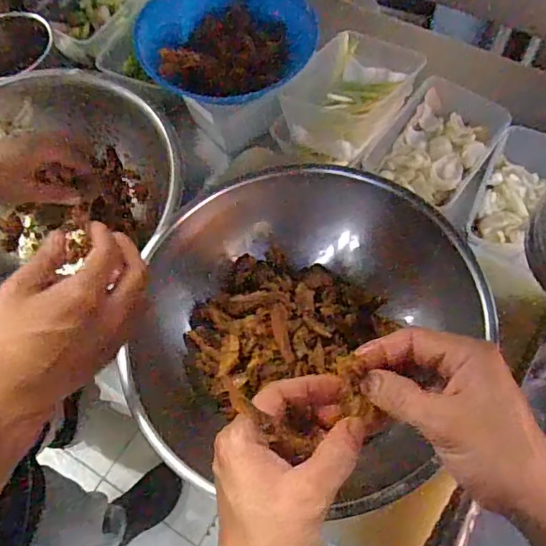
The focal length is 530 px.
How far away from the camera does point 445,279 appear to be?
513 millimetres

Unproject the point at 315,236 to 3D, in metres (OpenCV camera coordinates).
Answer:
(0.045, -0.040, 0.561)

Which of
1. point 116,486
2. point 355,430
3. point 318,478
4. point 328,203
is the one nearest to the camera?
point 318,478

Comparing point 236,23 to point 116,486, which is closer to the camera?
point 236,23

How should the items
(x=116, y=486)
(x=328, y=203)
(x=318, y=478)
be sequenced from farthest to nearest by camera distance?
(x=116, y=486) → (x=328, y=203) → (x=318, y=478)

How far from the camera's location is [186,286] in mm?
544

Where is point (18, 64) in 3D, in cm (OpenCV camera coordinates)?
(-35.4, -29.0, 73.1)

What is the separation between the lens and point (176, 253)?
0.54 m

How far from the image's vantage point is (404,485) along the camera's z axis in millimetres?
392

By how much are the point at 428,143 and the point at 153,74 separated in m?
0.35

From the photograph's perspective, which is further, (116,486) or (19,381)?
(116,486)

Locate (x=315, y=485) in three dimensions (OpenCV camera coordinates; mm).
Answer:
(24, 121, 299)

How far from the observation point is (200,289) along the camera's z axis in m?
0.55

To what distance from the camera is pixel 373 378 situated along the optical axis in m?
0.34

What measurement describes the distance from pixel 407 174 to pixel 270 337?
299 mm

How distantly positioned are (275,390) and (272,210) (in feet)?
0.86

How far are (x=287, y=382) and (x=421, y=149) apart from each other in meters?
0.44

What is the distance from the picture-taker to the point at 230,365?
0.49 meters

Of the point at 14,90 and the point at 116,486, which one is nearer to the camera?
the point at 14,90

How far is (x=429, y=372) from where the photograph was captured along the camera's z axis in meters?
0.33

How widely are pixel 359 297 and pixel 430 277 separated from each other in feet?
0.25

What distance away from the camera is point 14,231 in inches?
26.50

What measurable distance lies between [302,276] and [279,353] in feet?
0.33
